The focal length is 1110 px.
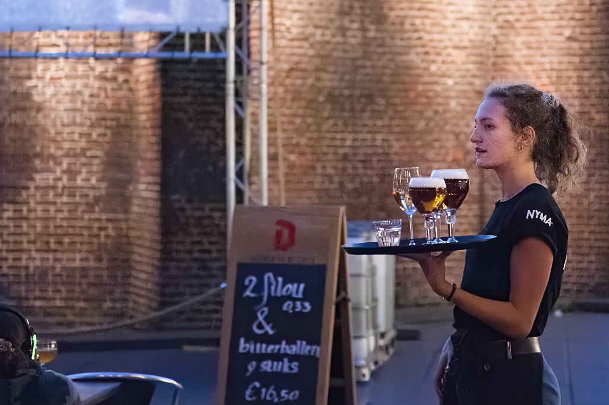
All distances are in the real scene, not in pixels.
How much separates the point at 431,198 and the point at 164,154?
7467 millimetres

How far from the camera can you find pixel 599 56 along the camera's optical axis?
38.4ft

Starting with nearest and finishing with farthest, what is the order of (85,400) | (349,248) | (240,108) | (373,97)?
(349,248) < (85,400) < (240,108) < (373,97)

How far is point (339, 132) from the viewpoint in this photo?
1112 centimetres

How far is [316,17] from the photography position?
10920 millimetres

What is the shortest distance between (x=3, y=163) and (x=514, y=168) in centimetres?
798

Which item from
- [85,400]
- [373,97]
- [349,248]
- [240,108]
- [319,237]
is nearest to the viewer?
[349,248]

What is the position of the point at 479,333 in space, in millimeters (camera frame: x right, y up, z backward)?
(461, -346, -2928)

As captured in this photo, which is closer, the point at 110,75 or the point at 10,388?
the point at 10,388

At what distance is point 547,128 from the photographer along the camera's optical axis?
2.96 m

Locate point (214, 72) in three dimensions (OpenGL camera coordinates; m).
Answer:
(-0.82, 1.18, -10.15)

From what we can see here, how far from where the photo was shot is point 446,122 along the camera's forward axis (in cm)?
1146

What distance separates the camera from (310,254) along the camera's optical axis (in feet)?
20.0

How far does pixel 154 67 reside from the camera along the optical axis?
10.2 metres

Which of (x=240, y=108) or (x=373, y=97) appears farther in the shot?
(x=373, y=97)

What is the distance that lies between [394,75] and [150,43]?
257cm

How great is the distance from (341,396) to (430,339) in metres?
4.15

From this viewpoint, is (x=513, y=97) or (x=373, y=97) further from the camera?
(x=373, y=97)

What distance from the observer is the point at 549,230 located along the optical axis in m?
2.83

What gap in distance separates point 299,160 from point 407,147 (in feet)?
3.80

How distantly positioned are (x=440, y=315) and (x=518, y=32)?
3177 mm

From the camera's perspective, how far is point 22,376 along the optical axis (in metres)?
3.14

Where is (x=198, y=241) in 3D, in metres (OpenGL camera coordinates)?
(-0.97, -0.36, -10.26)
